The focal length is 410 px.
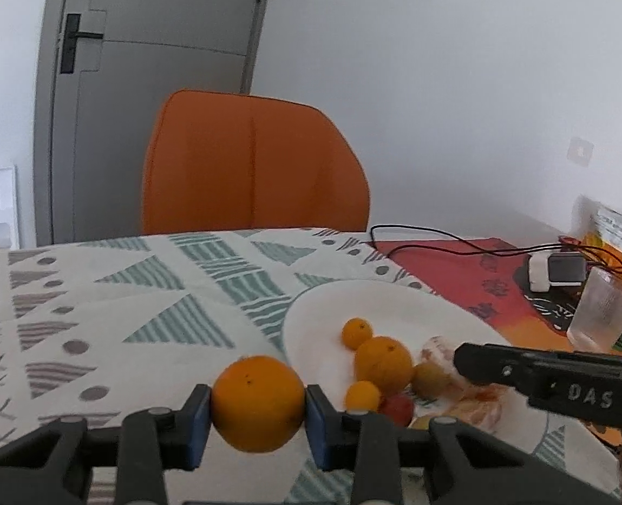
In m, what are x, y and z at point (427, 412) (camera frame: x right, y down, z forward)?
(0.085, 0.109, 0.259)

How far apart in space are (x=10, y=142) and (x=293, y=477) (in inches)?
59.94

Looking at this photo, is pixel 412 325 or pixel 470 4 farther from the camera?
pixel 470 4

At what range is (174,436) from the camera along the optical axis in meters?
0.092

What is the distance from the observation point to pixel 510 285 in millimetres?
570

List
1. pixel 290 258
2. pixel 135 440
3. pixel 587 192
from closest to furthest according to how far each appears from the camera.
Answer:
1. pixel 135 440
2. pixel 290 258
3. pixel 587 192

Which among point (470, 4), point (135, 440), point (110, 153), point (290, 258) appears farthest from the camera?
point (110, 153)

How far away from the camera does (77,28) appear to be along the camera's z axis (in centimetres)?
110.5

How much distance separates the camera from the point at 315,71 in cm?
130.7

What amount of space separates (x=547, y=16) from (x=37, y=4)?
1.529m

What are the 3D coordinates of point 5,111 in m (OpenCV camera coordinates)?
(-1.061, -0.550, 1.072)

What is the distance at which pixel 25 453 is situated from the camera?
0.212 feet

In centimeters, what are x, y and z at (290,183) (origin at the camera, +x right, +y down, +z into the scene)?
(-3.9, -13.7, 79.4)

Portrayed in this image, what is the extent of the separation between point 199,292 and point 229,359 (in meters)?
0.087

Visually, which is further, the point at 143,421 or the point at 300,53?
the point at 300,53

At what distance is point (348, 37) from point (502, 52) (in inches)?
21.47

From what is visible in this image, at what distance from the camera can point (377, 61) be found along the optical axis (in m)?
1.091

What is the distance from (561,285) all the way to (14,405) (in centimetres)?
70.1

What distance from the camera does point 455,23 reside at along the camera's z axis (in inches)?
34.14

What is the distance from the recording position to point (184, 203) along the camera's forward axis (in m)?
0.618

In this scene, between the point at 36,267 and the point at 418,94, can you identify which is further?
the point at 418,94

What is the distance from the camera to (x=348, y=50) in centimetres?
117.5

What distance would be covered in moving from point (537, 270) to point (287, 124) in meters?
0.534
